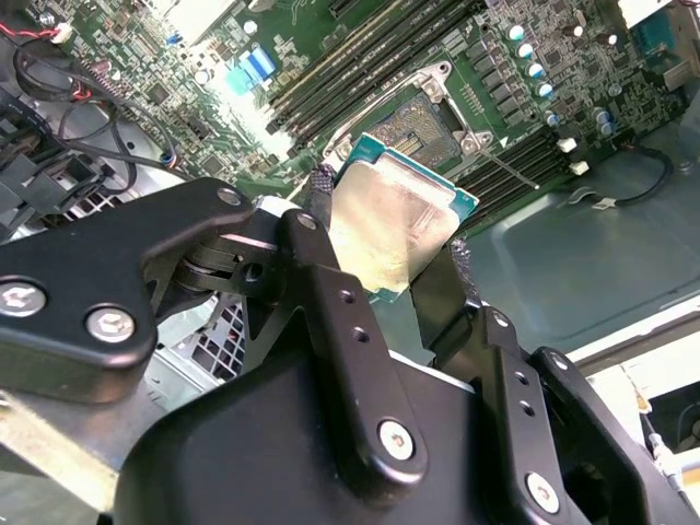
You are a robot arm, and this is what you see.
Of the surface at x=544, y=461 and the surface at x=322, y=69, the camera is farther from the surface at x=322, y=69.
Of the surface at x=252, y=190 and the surface at x=668, y=226, the camera is farther from the surface at x=252, y=190.
Of the surface at x=47, y=82 and the surface at x=518, y=509, the camera is farther from the surface at x=47, y=82.
